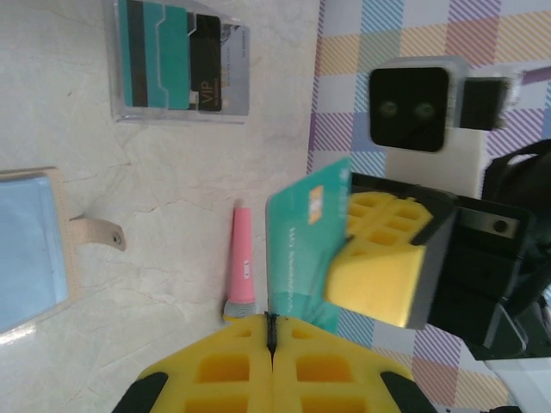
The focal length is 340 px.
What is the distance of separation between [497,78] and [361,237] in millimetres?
92

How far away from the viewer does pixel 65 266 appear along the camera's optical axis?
260mm

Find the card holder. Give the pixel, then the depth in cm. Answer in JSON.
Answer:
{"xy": [30, 249], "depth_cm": 23.0}

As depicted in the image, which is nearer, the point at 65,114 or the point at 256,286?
the point at 65,114

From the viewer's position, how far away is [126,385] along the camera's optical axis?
1.094ft

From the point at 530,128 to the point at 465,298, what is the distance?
0.635m

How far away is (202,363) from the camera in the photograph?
68 mm

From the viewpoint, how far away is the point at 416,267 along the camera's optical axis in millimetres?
124

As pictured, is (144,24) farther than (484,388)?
No

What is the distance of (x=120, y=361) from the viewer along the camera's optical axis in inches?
12.74

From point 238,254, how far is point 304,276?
0.370 m

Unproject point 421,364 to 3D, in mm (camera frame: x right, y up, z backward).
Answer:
(319, -331, -707)

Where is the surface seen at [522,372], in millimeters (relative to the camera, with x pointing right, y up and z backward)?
(202, -132, -269)

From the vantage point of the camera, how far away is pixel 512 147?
63.7cm

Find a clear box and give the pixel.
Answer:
(182, 60)

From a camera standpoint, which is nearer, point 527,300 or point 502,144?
point 527,300

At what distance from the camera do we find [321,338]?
7.5 cm

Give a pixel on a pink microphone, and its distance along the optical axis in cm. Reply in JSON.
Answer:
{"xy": [242, 259], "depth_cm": 47.3}

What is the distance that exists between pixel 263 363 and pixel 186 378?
15 millimetres

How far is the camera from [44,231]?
238mm
